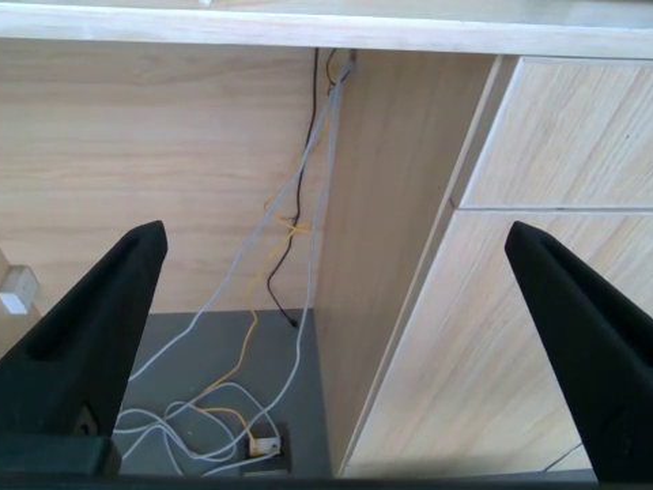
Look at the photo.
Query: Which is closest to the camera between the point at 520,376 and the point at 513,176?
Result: The point at 513,176 sits closer.
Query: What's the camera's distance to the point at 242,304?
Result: It's 1.217 m away.
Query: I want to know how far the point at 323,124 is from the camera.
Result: I'd estimate 0.840 m.
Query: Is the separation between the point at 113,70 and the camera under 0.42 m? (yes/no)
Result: no
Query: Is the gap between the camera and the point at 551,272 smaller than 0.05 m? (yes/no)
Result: no
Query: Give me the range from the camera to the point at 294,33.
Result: Approximately 0.253 m.
